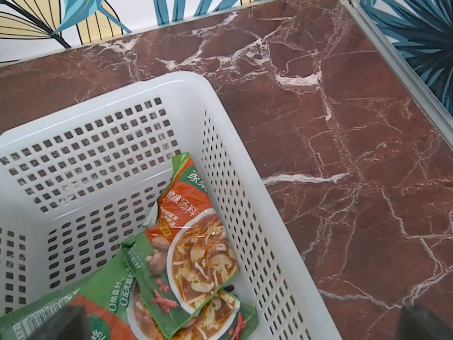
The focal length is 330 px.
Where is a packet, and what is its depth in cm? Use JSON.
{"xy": [181, 256], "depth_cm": 32.0}
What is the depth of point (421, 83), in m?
0.514
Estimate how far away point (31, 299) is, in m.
0.323
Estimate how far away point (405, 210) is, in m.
0.352
